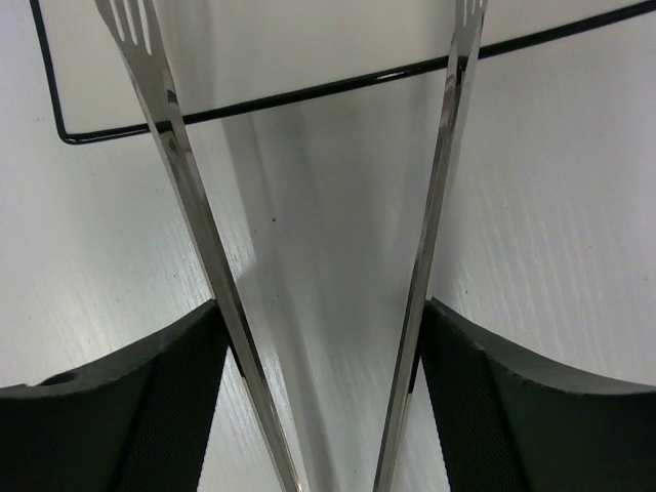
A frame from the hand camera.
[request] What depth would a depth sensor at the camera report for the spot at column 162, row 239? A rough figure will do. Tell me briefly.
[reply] Depth: 15 cm.
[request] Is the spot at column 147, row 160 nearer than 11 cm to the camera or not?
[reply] No
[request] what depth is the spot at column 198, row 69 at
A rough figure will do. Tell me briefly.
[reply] It's 13 cm away.
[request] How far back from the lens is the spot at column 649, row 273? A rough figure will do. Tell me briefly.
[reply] 14 cm, roughly.
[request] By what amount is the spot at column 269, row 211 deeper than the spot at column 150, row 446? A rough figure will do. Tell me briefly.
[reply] Around 6 cm deeper.
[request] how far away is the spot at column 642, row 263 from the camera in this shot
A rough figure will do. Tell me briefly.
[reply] I'd say 14 cm.
